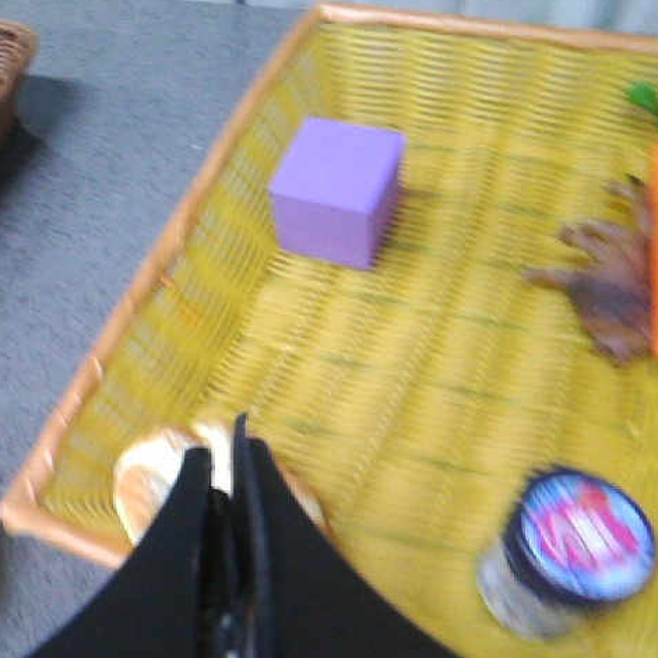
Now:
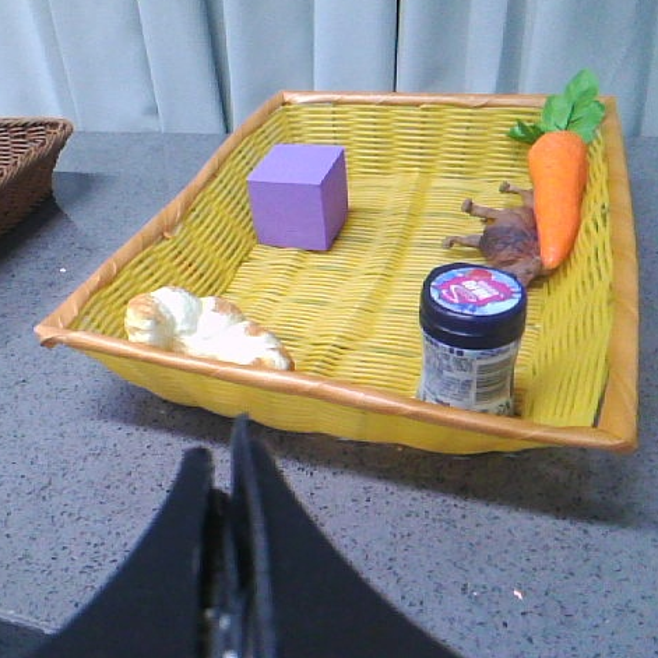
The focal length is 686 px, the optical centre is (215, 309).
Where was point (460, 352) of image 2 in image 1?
[556, 616]
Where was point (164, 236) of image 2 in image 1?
[160, 284]
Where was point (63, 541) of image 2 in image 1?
out of view
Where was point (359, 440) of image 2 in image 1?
hidden
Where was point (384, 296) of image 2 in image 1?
[440, 359]
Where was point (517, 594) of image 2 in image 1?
out of view
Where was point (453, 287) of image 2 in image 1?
[558, 526]
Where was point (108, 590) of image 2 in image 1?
on the gripper
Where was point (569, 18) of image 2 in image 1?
out of view
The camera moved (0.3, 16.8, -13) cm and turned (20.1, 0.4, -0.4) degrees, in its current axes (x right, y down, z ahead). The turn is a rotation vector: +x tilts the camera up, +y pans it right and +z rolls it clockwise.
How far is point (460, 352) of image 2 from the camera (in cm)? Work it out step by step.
Same point in image 1: (556, 616)
Lens distortion: small
With the camera's turn undone = (556, 616) rotated by (-20.1, -0.4, 0.4) degrees = (638, 977)
Parallax in y = 977 - 352 = 625 px
Pixels from centre = 977 - 309 = 668 px
Depth = (focal length * move down - pixels from centre * move ahead) / parallax = (686 * 16.8 - 668 * (-13)) / 625 = (11524.8 - (-8684)) / 625 = 20208.8 / 625 = 32.3 cm
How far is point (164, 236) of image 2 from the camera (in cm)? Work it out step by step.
Same point in image 1: (160, 284)
Lens distortion: small
With the camera's turn undone = (160, 284) rotated by (-20.1, -0.4, 0.4) degrees = (152, 532)
Parallax in y = 532 - 236 = 296 px
Pixels from centre = 532 - 309 = 223 px
Depth = (focal length * move down - pixels from centre * move ahead) / parallax = (686 * 16.8 - 223 * (-13)) / 296 = (11524.8 - (-2899)) / 296 = 14423.8 / 296 = 48.7 cm
